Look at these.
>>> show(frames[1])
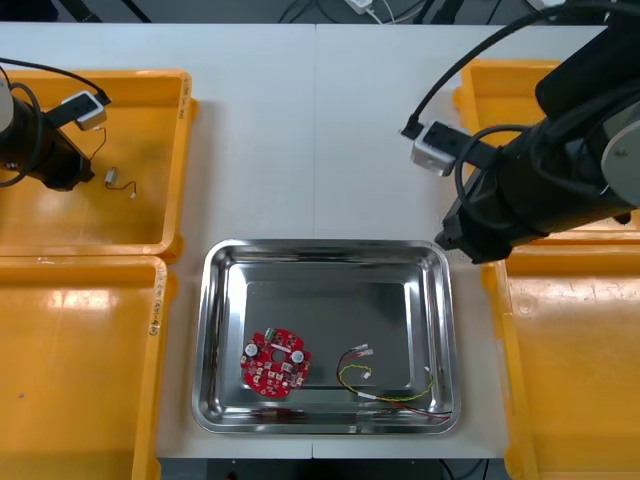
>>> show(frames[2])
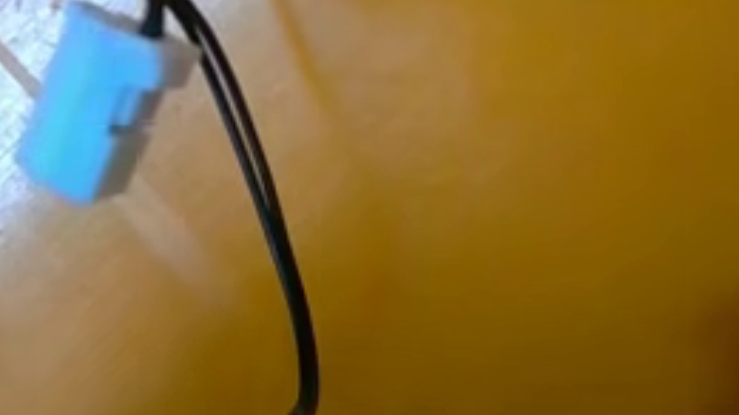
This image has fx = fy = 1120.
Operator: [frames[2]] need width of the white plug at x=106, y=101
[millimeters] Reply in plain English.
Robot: The breadth of the white plug at x=106, y=101 is about 10 mm.
